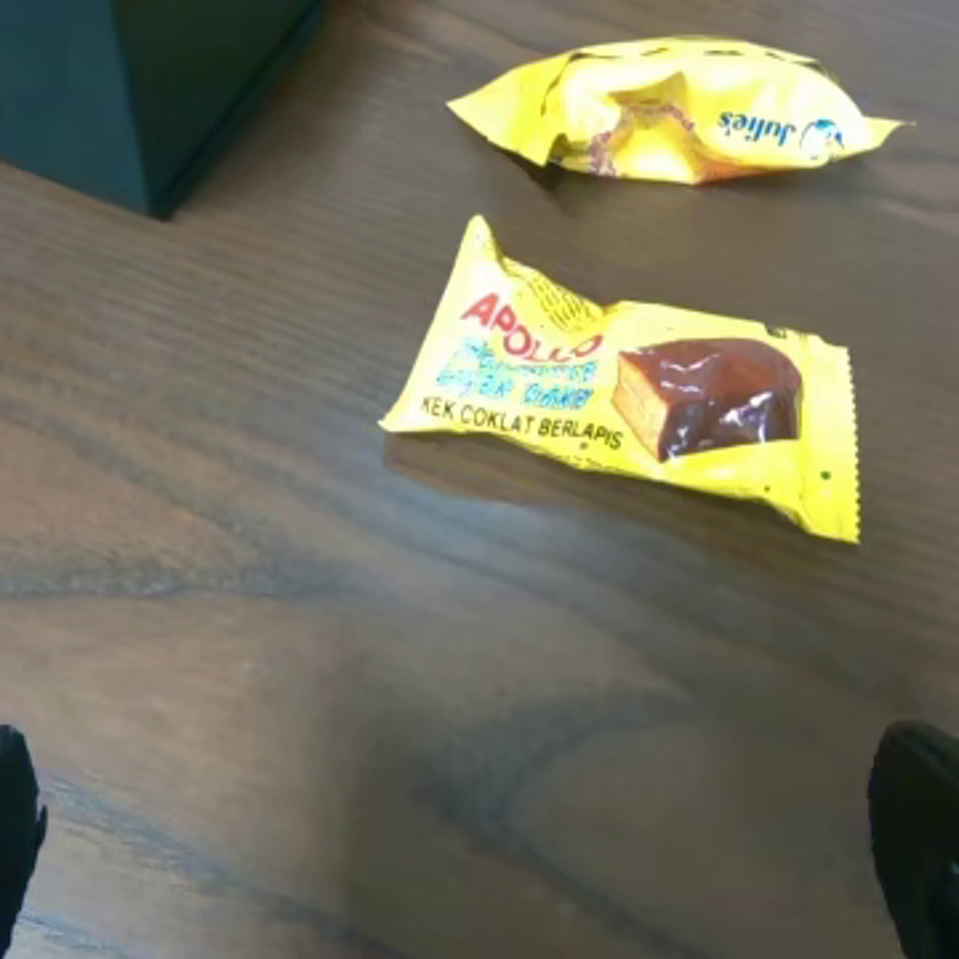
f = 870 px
In this picture, the yellow packet at [680, 398] is left of the gripper or right?
Right.

What's the depth to the yellow packet at [680, 398]?
19.5 centimetres.

